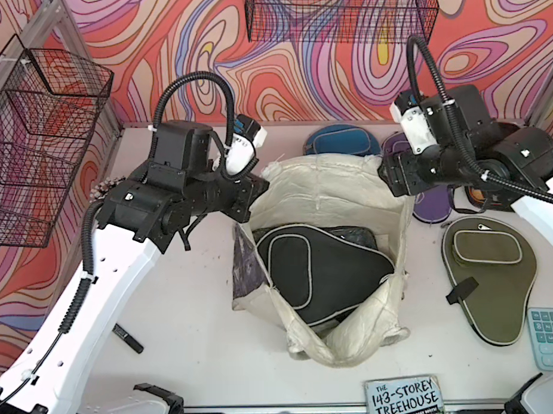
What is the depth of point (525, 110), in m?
1.24
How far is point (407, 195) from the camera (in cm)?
62.2
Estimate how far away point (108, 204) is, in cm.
48.4
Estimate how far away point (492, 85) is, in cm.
117.9
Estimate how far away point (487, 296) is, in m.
0.89
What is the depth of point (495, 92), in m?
1.20
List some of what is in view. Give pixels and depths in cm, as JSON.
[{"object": "black paddle case", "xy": [319, 275], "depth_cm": 83.4}, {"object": "green paddle case", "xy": [479, 247], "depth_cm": 98.1}]
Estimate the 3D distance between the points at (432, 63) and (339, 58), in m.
0.62
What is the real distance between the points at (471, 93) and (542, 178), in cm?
12.6
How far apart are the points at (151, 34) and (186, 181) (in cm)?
65.5
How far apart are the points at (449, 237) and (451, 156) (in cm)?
47.1
